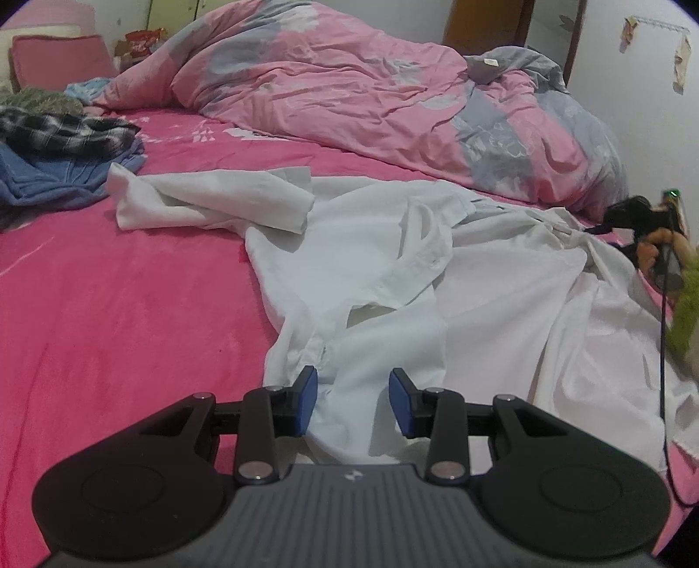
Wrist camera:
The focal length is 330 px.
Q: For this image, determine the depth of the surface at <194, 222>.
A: About 24.7 cm.
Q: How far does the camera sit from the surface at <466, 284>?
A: 26.0 cm or so.
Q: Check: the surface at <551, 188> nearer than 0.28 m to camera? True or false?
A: False.
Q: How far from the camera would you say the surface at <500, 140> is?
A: Somewhere near 53.1 cm.
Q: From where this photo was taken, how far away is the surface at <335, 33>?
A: The surface at <335, 33> sits about 62.8 cm away.
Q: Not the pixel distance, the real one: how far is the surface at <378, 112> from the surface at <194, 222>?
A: About 45.8 cm.
